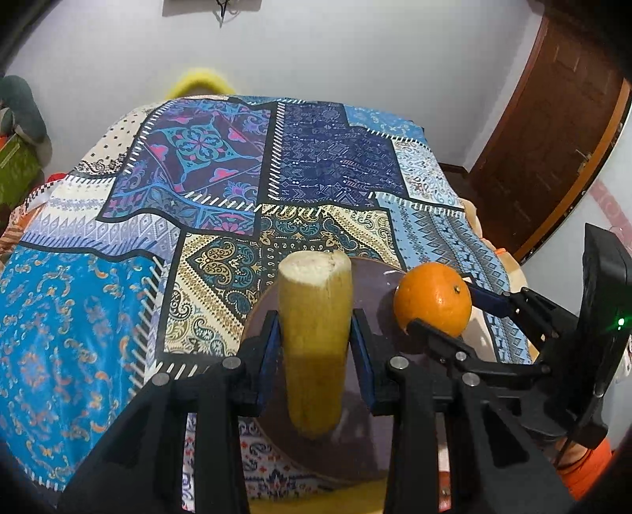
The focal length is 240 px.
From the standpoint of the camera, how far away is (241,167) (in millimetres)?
290

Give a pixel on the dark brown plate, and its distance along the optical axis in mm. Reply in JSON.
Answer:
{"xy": [375, 285], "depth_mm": 218}

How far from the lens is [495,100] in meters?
1.238

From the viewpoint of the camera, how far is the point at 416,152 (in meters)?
0.388

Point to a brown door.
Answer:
(553, 138)

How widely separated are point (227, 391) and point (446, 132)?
1945mm

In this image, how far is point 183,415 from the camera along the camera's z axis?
6.1 cm

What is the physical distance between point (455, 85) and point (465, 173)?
0.913m

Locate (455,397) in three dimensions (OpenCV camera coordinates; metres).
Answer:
(0.046, 0.047, 0.060)

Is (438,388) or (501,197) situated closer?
(438,388)

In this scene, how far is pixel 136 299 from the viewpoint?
0.146m

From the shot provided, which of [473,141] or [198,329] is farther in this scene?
[473,141]

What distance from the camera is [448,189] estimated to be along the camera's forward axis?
0.370 metres

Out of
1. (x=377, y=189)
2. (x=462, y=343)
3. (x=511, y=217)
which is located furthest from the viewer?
(x=511, y=217)

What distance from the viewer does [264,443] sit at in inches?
4.87

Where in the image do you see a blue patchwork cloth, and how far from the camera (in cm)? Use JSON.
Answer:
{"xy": [237, 178], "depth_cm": 27.7}

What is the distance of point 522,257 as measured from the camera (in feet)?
3.101

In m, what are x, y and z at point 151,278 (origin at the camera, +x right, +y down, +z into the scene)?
(-0.135, 0.020, 0.165)

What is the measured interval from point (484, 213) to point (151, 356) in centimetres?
209.4

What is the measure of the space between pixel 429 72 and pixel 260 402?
5.288 ft
